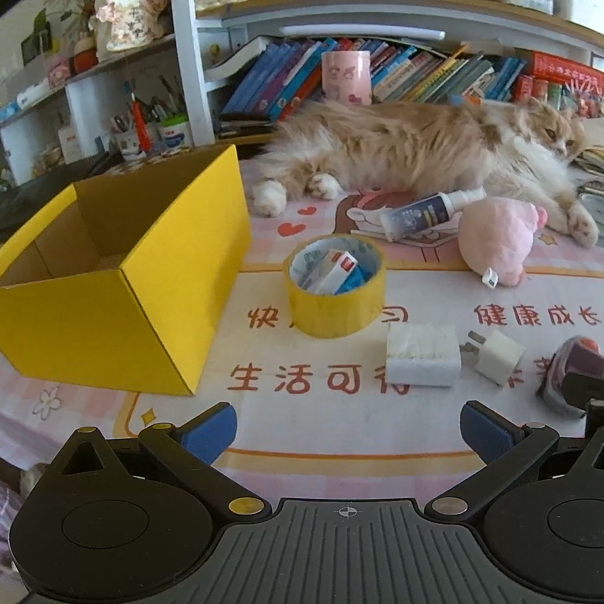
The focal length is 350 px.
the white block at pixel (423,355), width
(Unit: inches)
1.9 in or so.
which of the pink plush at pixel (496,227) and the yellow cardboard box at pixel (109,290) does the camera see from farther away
Farther: the pink plush
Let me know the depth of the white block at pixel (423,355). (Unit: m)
Looks like 0.222 m.
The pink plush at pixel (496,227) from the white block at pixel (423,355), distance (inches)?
Best guess: 5.4 in.
